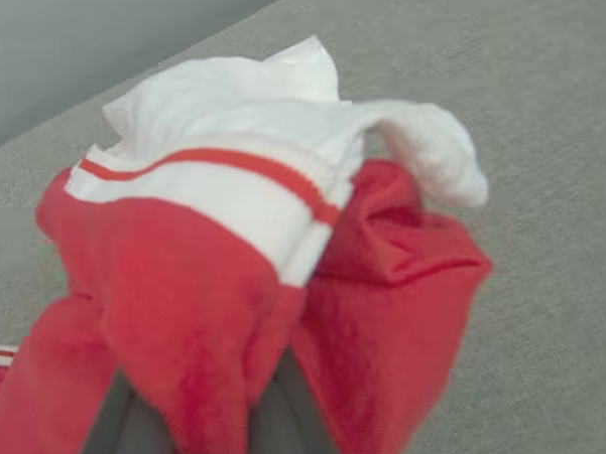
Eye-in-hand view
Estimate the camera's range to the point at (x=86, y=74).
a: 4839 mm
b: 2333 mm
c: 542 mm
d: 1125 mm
c
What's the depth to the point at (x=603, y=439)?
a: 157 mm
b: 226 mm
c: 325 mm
b
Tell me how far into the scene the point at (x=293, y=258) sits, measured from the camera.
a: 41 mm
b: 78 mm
b
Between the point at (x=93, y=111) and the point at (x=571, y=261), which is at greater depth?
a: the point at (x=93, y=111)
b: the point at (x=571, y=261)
a
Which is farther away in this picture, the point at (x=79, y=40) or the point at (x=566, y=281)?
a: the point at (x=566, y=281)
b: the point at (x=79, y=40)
b
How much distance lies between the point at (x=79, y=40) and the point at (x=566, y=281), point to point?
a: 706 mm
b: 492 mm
b
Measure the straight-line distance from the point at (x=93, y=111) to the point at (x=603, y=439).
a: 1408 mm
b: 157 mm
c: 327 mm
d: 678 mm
c
